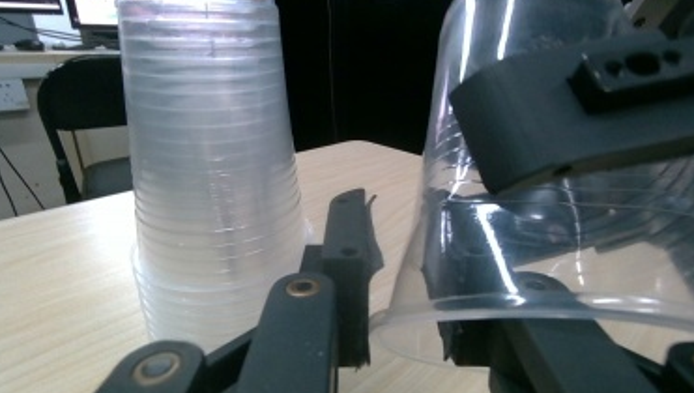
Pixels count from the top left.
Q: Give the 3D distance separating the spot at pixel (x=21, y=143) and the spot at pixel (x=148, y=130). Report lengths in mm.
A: 1429
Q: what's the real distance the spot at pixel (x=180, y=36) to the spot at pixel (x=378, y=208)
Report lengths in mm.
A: 320
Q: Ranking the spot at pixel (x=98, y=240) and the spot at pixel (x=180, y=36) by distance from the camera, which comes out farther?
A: spot at pixel (x=98, y=240)
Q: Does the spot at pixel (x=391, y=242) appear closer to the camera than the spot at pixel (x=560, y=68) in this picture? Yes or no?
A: No
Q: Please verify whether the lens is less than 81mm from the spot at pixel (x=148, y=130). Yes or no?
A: No
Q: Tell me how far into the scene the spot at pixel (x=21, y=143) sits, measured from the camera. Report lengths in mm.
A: 1226
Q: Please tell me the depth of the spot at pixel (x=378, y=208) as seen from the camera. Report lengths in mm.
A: 422
